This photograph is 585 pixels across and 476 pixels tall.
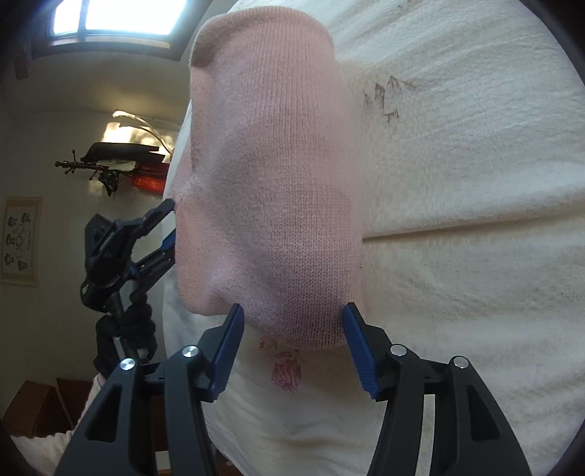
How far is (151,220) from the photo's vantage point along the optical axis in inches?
9.15

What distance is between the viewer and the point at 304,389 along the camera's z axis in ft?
0.596

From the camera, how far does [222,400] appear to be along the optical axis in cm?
29.5

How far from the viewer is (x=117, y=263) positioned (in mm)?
216

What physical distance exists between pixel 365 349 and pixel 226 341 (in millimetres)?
59

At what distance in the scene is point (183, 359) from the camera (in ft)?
0.225

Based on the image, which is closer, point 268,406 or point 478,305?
point 478,305

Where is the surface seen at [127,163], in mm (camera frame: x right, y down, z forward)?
(-1411, -709, 1408)

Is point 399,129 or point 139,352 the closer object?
point 399,129

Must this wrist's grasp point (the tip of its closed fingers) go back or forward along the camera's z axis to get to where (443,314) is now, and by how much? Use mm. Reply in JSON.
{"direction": "back", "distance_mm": 26}

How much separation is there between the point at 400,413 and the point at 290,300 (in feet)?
0.288

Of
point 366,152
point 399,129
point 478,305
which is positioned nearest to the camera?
point 478,305

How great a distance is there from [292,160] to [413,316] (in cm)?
11.5

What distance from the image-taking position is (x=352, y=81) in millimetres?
151

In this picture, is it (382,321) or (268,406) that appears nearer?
(382,321)

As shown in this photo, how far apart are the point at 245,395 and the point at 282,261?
0.237 m

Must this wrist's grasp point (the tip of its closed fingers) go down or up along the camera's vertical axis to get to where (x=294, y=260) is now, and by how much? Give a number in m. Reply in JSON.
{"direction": "up", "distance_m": 0.029}

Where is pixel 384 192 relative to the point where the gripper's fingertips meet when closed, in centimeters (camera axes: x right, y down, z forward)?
(5.8, -7.2, 0.7)

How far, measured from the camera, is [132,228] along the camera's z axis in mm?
216

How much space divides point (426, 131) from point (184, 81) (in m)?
2.281

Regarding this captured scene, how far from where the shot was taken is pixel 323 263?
11.7cm

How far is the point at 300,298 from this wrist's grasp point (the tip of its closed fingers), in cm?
1.1

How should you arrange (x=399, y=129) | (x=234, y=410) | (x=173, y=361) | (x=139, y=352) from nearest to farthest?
1. (x=173, y=361)
2. (x=399, y=129)
3. (x=139, y=352)
4. (x=234, y=410)

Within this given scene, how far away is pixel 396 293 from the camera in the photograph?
12.9cm

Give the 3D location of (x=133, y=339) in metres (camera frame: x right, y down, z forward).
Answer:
(-0.200, 0.114, 0.208)

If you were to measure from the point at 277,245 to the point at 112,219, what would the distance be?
89.49 inches

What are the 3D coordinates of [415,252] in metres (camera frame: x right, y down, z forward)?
(0.072, 0.003, 0.120)
